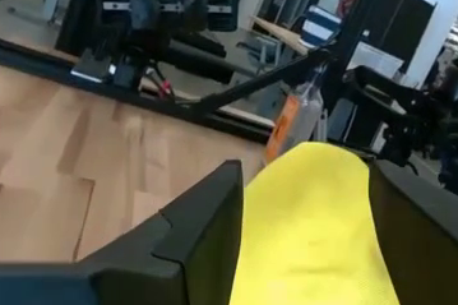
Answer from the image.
Along the tool axis, the yellow towel at (313, 283) sits beyond the tool tip by one hundred fifty-one millimetres.
The gripper's vertical error to the yellow towel at (313, 283), expressed in its own frame, is one hundred seventy-eight millimetres down.
In the left-right direction, the yellow towel at (313, 283) is displaced from the claw by twenty-two millimetres right.
